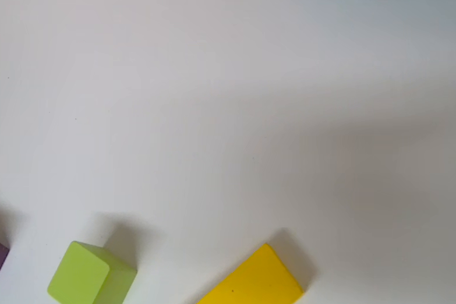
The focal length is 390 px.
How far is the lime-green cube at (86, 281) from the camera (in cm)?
21.1
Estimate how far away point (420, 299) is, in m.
0.192
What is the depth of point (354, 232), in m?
0.208
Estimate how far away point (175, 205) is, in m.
0.241
